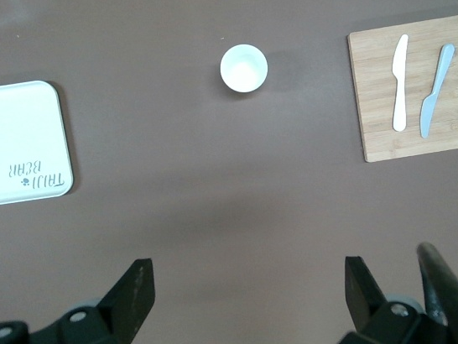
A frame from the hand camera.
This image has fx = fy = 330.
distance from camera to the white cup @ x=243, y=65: 539 mm
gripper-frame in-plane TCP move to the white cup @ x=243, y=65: left 30 mm, then up 146 mm
